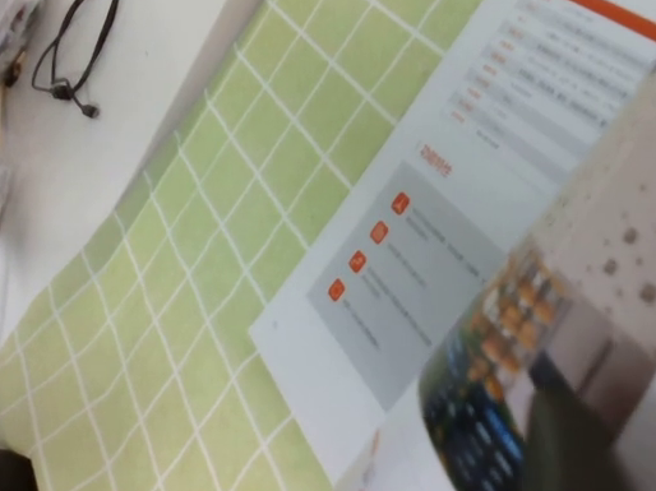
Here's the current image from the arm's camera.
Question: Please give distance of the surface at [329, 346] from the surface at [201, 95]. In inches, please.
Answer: 10.4

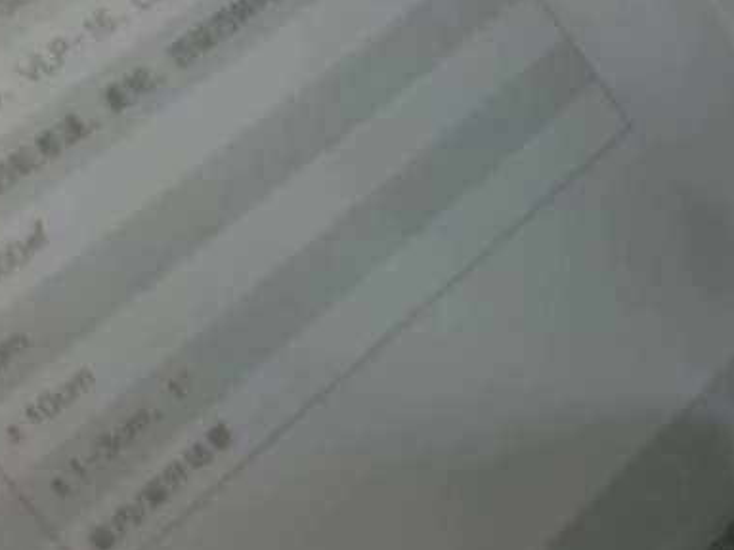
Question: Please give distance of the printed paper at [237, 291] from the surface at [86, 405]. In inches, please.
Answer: 0.8

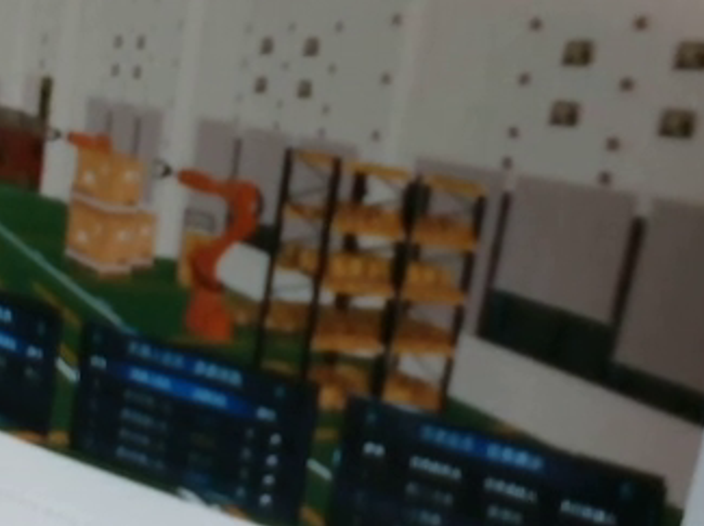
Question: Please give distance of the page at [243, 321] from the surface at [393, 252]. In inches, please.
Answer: 0.8

